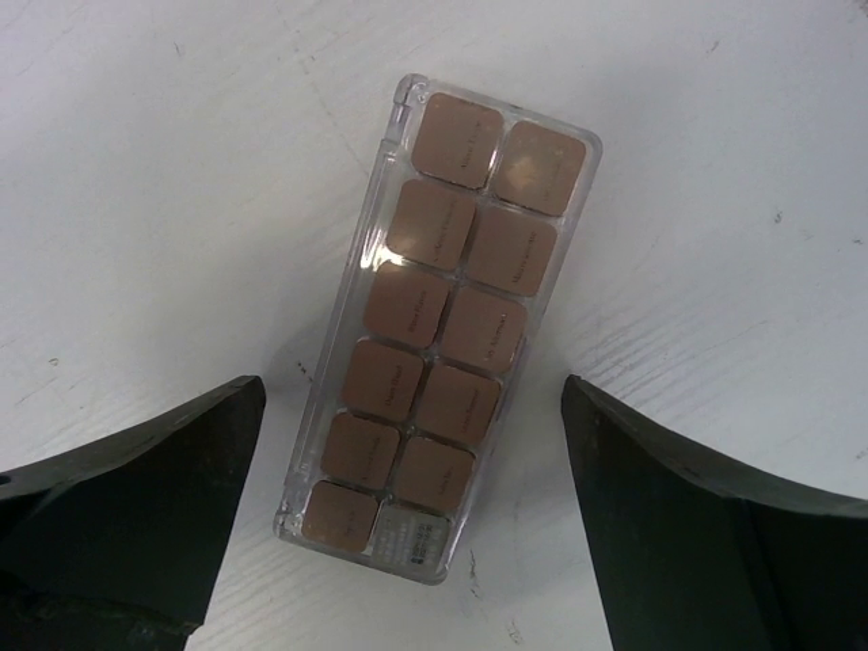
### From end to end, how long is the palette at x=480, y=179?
That's around 0.131 m.

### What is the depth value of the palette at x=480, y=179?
About 0.131 m.

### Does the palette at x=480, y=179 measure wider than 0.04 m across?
yep

